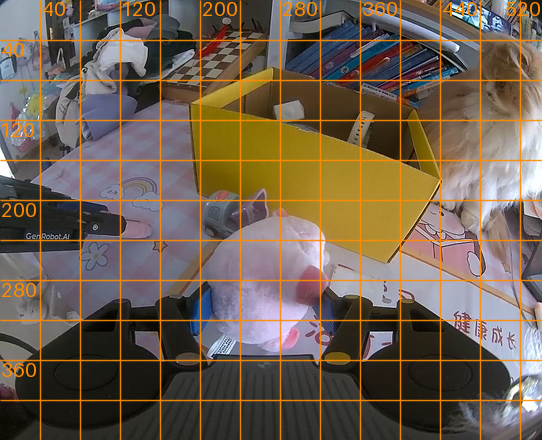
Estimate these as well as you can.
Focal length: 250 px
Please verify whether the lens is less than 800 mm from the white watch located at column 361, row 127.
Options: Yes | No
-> Yes
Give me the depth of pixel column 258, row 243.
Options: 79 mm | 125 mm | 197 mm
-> 125 mm
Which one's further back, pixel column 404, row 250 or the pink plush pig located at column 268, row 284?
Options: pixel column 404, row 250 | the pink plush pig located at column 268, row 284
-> pixel column 404, row 250
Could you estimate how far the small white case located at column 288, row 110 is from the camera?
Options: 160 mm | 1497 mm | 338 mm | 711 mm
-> 338 mm
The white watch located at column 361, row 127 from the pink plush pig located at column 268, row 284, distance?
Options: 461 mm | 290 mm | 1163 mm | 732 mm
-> 290 mm
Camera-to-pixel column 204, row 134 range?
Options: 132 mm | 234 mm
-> 234 mm
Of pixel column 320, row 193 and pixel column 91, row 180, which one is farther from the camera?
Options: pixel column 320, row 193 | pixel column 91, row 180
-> pixel column 91, row 180
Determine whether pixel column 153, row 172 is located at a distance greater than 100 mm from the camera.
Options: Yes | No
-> Yes
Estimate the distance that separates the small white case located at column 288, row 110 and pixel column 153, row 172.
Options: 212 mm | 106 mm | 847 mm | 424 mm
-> 212 mm
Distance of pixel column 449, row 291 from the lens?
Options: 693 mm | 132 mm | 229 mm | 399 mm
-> 229 mm
